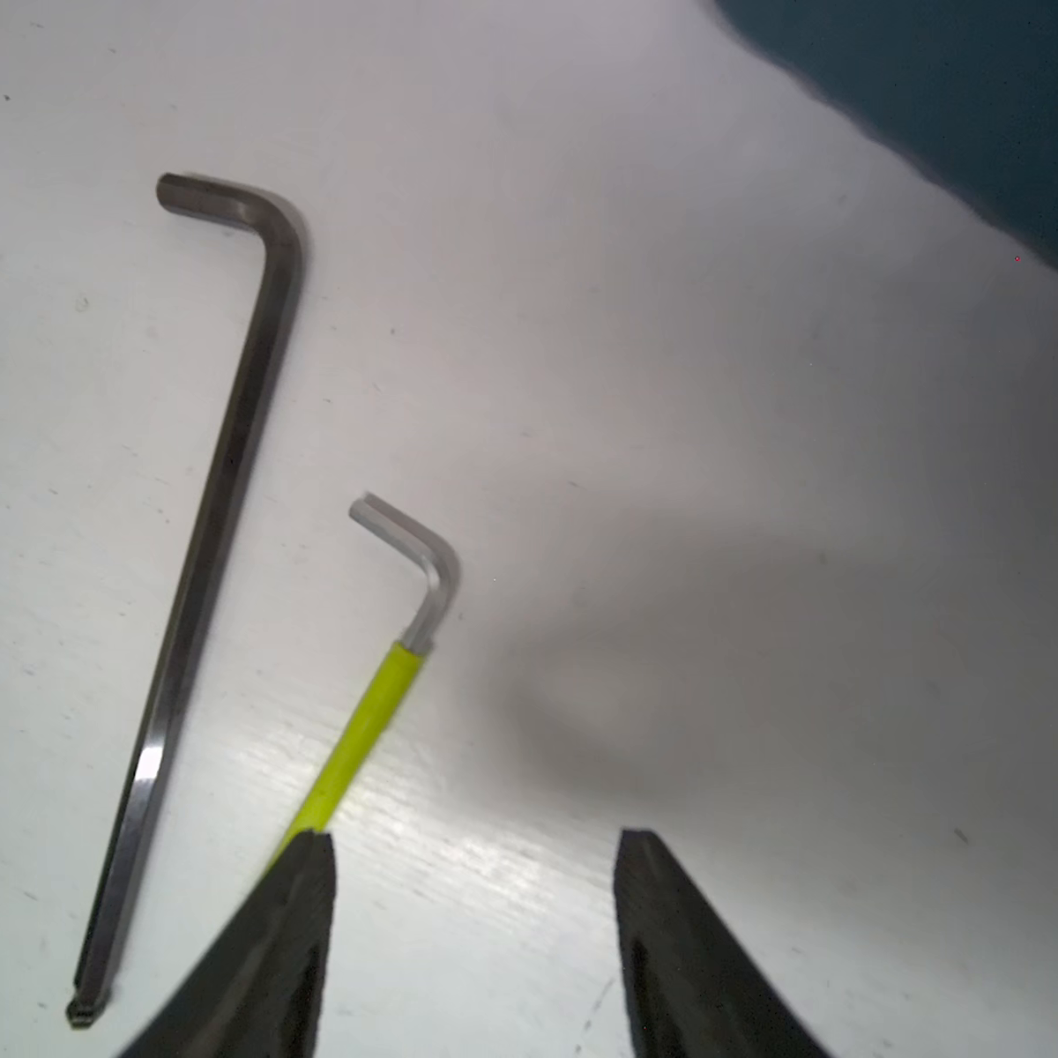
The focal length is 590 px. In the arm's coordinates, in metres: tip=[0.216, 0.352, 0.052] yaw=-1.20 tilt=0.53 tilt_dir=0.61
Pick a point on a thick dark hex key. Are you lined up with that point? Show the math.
Thick dark hex key: pixel (192, 196)
Where the gripper would land: (491, 764)
Error right in the picture ≈ -0.077 m
Error up in the picture ≈ 0.131 m
Picture right, in the arm's axes = (cos(yaw), sin(yaw)) = (cos(-1.20), sin(-1.20)) = (0.362, -0.932)
Picture up, in the arm's axes = (-sin(yaw), cos(yaw)) = (0.932, 0.362)
Move = error right × picture right + error up × picture up = -0.077 × (0.362, -0.932) + 0.131 × (0.932, 0.362) = (0.094, 0.119) m
Goal = tip + move = (0.216, 0.352) + (0.094, 0.119) = (0.310, 0.471) m
Length of the move = √(0.094² + 0.119²) = 0.152 m
Lined up (within 0.02 m)? 0.152 ≥ 0.02, so no
